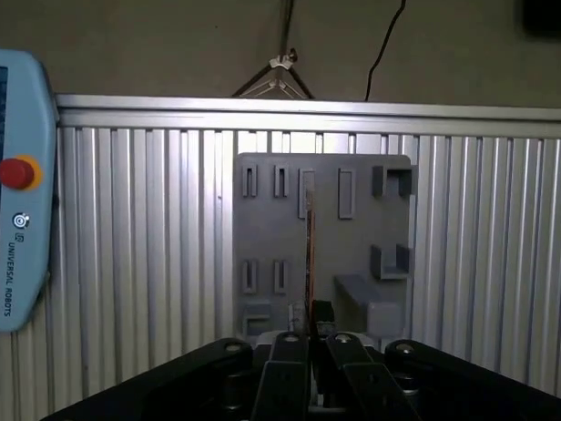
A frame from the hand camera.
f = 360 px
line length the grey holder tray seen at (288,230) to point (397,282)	14.9 cm
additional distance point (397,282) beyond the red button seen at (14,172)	8.5 cm
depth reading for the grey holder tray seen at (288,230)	42.2 cm
